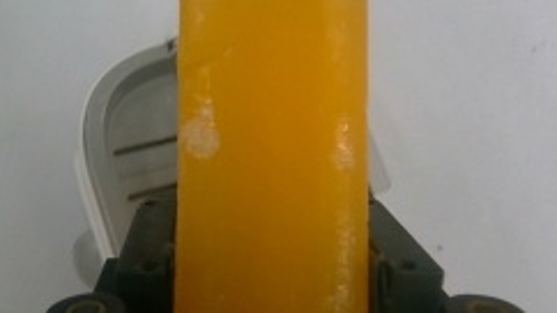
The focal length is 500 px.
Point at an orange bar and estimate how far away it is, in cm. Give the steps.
Position in the image: (270, 309)
Edge pixels: (178, 211), (364, 211)
Size in the image = 364 - 178 = 186 px
Real size: about 2.9 cm
Distance from the camera = focal length * real size / size in the image = 500 * 2.9 / 186 = 7.8 cm
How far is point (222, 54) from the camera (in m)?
0.077
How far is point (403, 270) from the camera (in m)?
0.077
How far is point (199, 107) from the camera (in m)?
0.078
